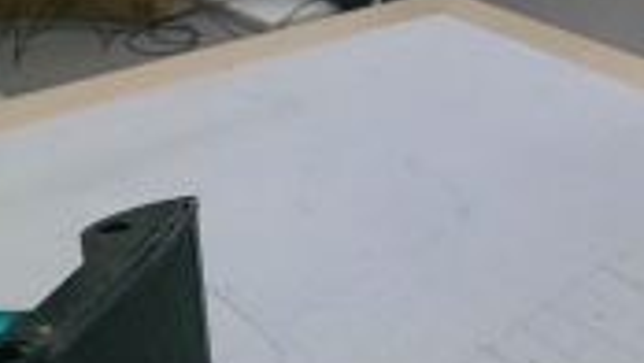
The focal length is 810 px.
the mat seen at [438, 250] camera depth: 0.342 metres
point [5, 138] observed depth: 0.415 metres
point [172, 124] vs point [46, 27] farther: point [46, 27]
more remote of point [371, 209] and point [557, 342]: point [371, 209]
